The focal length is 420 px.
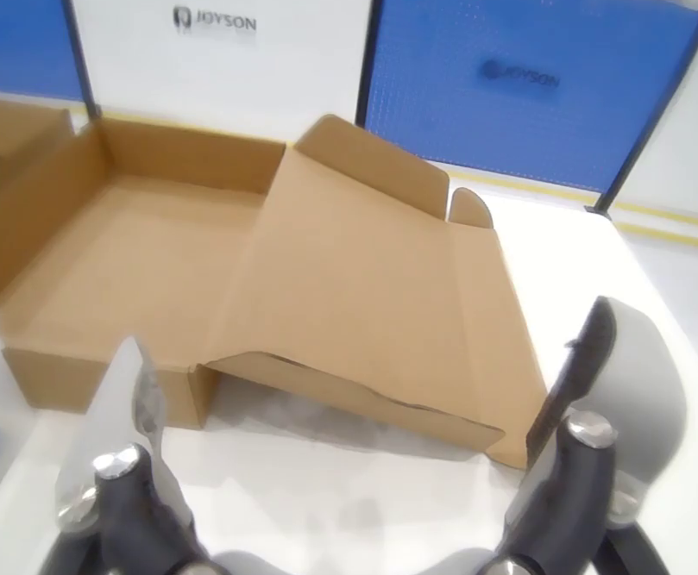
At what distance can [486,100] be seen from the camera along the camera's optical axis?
2.203 m

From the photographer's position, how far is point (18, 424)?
25.7cm

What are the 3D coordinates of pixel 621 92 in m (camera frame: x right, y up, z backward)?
(1.419, 1.025, -2.127)

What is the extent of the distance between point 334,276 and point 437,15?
2.102 metres

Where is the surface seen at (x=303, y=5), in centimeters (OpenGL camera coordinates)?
(-22.3, 132.9, -200.8)

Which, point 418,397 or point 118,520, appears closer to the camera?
point 118,520

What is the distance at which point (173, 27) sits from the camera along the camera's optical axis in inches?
83.46

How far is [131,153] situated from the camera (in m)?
0.495

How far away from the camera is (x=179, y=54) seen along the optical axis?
86.76 inches

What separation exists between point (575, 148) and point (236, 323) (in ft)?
8.559

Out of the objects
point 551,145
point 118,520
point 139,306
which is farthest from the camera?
point 551,145

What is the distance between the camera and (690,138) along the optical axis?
7.445 ft

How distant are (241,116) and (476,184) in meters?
1.415

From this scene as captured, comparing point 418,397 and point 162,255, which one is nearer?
point 418,397

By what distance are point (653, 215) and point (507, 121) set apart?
4.107ft

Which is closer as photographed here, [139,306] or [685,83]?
[139,306]

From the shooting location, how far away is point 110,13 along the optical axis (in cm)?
209.8

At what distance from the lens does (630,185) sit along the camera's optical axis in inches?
97.76

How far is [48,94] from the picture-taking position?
7.886 feet

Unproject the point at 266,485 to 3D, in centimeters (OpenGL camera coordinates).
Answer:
(-5.5, -12.7, -25.9)

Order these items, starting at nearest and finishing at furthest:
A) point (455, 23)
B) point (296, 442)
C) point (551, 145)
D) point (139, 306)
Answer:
point (296, 442)
point (139, 306)
point (455, 23)
point (551, 145)

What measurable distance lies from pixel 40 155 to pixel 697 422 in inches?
27.25

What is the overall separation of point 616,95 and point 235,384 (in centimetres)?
259.4
